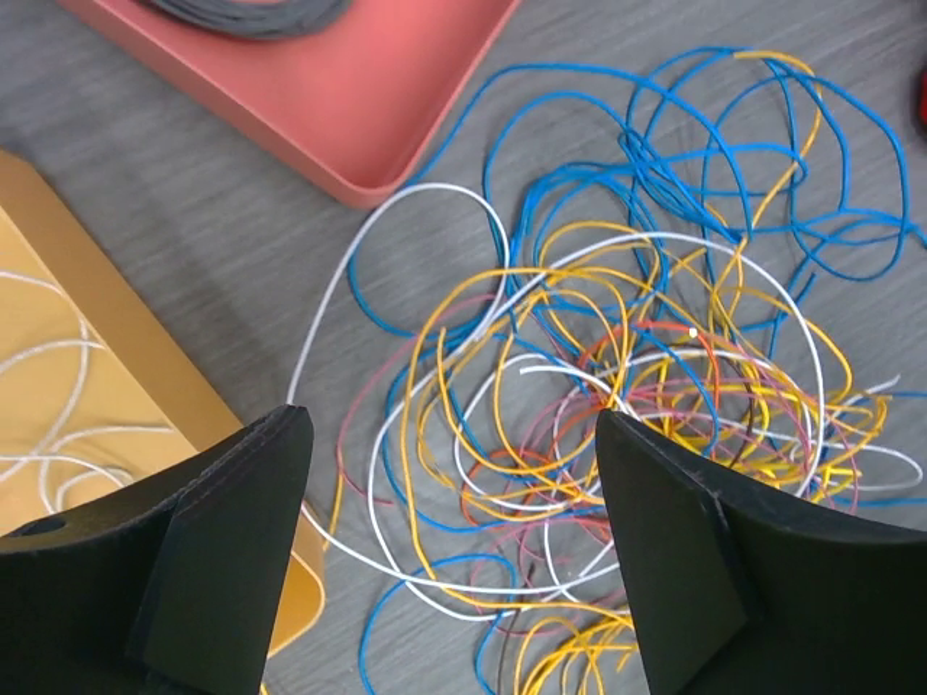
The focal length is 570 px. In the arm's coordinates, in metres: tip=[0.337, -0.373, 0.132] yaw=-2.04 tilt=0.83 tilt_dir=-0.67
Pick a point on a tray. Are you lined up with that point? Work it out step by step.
Tray: pixel (349, 102)
Spot straight below the gripper: (399, 374)
Gap right in the image ≈ -0.021 m
Gap up in the image ≈ 0.117 m
Image right, in the arm's axes = (cos(yaw), sin(yaw)) = (cos(-2.04), sin(-2.04)) = (-0.452, -0.892)
Image up, in the arm's axes = (-sin(yaw), cos(yaw)) = (0.892, -0.452)
Move = gap right × image right + gap up × image up = -0.021 × (-0.452, -0.892) + 0.117 × (0.892, -0.452) = (0.114, -0.034) m
Target = tip + move = (0.337, -0.373) + (0.114, -0.034) = (0.451, -0.407) m
Length of the move = √(0.114² + (-0.034)²) = 0.119 m
Lined up (within 0.02 m)? 0.119 ≥ 0.02, so no
